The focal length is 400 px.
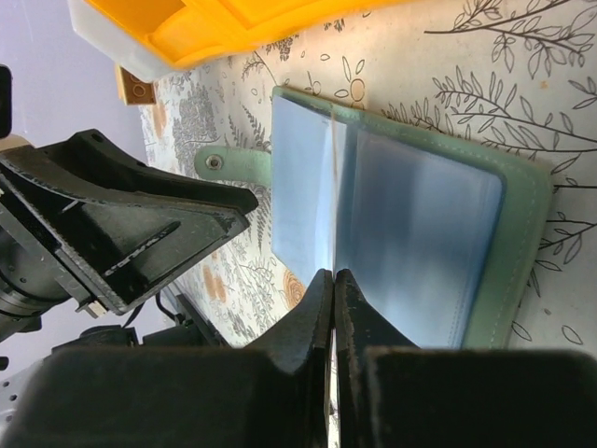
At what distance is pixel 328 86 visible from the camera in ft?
0.59

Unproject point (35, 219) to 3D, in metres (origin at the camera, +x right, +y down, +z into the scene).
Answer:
(-0.136, -0.002, 0.222)

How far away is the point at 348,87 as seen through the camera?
0.17 m

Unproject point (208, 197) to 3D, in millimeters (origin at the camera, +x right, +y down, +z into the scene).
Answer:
(-55, -17, 257)

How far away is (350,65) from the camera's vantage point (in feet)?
0.54

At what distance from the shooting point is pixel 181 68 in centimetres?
26.5

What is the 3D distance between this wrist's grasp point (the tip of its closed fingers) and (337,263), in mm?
34

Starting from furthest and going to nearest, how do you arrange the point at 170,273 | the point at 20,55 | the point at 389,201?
the point at 20,55, the point at 170,273, the point at 389,201

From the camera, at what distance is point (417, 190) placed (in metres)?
0.13

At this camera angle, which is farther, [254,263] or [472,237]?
[254,263]

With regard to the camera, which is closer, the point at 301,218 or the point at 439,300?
the point at 439,300

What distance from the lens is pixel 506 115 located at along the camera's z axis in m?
0.11

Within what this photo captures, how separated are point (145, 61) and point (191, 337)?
30.7 cm

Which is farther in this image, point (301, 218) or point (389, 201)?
point (301, 218)

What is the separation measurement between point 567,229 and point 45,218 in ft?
0.75

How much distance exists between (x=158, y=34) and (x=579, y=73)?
225 mm

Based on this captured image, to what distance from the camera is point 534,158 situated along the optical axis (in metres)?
0.10

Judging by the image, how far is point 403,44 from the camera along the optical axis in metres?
0.14

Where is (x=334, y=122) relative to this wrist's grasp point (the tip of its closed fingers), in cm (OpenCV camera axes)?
(0.2, -6.2, 1.9)

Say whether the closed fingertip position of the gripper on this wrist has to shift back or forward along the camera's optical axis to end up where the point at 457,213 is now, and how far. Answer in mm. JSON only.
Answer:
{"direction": "back", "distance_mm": 27}

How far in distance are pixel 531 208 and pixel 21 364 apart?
0.84m

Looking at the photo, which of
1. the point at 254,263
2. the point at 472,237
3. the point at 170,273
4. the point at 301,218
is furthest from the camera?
the point at 254,263

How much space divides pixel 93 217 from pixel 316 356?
0.634ft

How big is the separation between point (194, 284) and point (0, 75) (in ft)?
1.04

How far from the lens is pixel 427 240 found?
133 mm

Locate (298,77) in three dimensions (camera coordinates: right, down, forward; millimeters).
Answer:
(1, -73, 203)

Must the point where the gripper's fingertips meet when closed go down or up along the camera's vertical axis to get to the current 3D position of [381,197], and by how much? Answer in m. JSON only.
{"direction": "up", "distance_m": 0.030}
